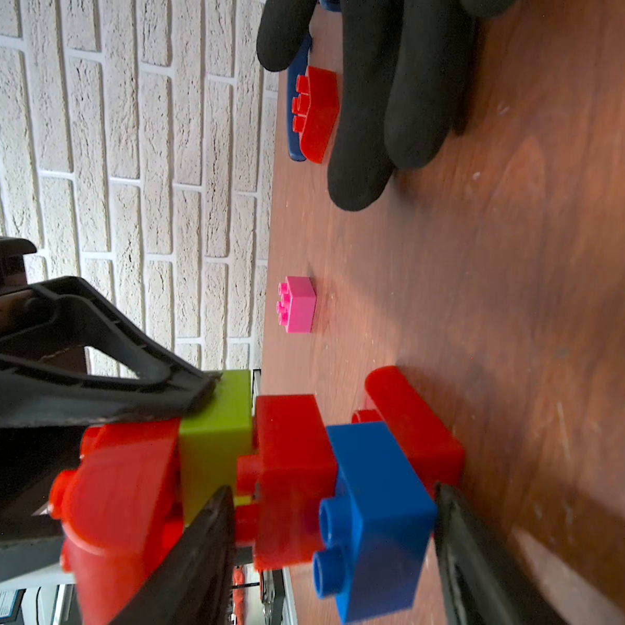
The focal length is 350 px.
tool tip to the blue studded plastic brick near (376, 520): 2.2 centimeters
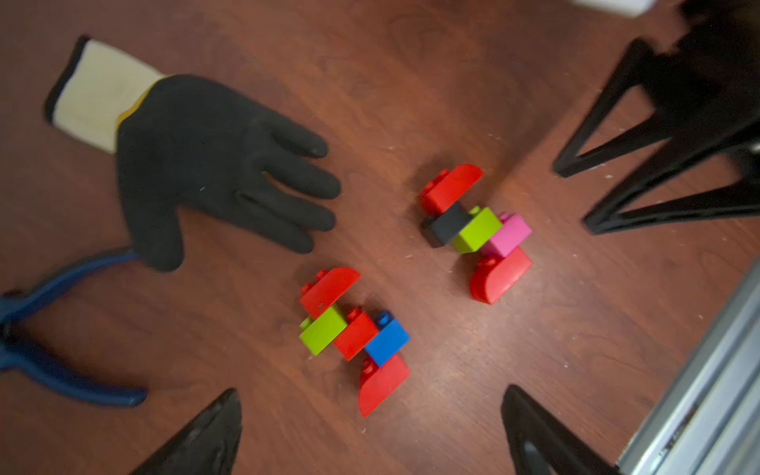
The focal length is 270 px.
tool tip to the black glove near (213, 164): 20.2 centimeters
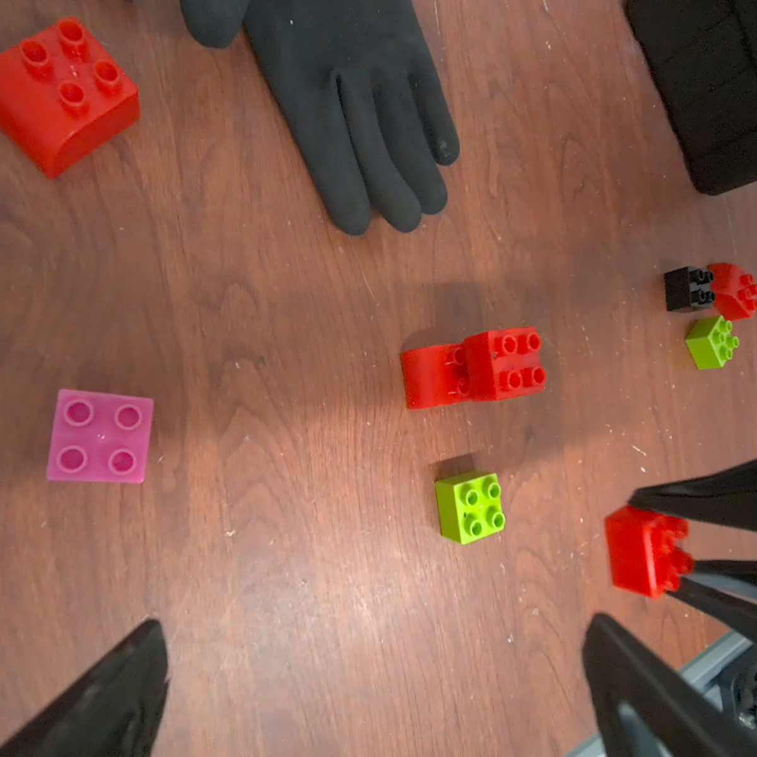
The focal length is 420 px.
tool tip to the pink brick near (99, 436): 13.1 centimeters
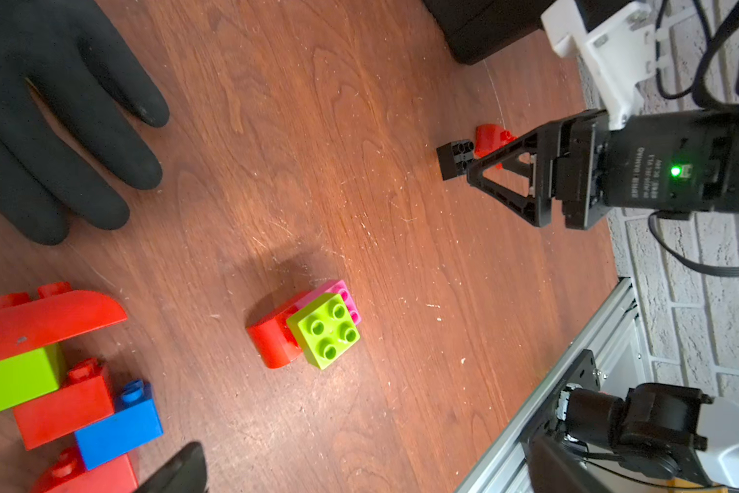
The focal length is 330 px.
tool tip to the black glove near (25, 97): 20.9 centimeters
